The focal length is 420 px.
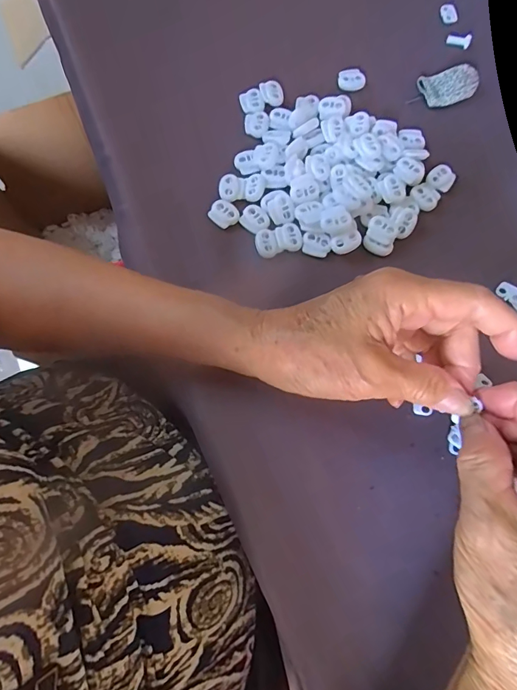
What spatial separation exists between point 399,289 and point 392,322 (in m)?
0.017

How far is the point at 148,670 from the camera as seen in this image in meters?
0.218

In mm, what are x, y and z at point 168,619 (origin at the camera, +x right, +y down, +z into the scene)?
(-50, 153, 232)

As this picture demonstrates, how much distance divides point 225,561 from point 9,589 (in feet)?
0.459

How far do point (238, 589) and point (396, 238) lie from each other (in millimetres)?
269

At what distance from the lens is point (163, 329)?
0.772 ft

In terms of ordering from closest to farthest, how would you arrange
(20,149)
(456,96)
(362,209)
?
(362,209), (456,96), (20,149)

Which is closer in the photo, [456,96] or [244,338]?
[244,338]

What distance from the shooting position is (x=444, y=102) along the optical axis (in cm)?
34.2

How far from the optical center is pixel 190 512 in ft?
0.885

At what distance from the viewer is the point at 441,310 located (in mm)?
206

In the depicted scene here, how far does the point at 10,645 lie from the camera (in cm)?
15.7

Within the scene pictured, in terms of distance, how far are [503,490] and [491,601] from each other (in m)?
0.046

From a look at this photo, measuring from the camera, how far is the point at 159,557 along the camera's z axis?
244 mm

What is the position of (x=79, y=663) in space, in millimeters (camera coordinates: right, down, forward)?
(-76, 134, 176)

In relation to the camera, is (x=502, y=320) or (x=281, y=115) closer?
(x=502, y=320)

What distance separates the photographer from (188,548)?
0.257m

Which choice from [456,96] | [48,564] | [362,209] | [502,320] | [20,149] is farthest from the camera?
[20,149]

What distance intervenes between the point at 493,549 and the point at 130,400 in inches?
9.57

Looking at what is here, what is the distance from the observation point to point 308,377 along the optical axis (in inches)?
8.21

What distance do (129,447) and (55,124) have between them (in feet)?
1.929

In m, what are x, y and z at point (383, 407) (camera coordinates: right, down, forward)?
(0.085, 0.042, 0.284)
